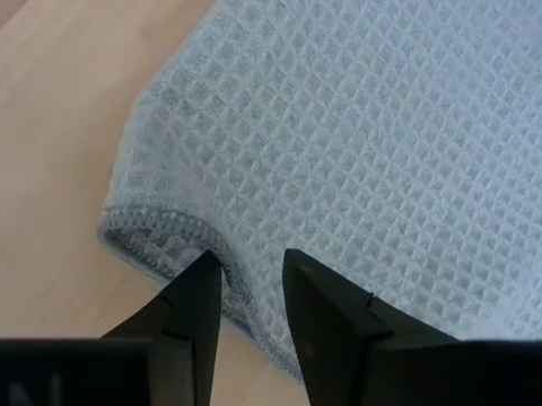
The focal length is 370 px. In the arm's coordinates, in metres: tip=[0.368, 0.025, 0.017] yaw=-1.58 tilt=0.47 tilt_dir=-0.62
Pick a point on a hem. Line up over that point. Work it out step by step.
Hem: at (244, 296)
Going straight down, the gripper lands at: (238, 265)
Gap right in the picture ≈ 0.003 m
Gap up in the picture ≈ -0.011 m
Picture right, in the arm's axes = (cos(yaw), sin(yaw)) = (cos(-1.58), sin(-1.58)) = (-0.009, -1.000)
Picture up, in the arm's axes = (-sin(yaw), cos(yaw)) = (1.000, -0.009)
Move = gap right × picture right + gap up × picture up = 0.003 × (-0.009, -1.000) + (-0.011) × (1.000, -0.009) = (-0.011, -0.003) m
Goal = tip + move = (0.368, 0.025) + (-0.011, -0.003) = (0.357, 0.022) m
Length of the move = √((-0.011)² + (-0.003)²) = 0.011 m
Lined up before the move (within 0.02 m)? 0.011 < 0.02, so yes
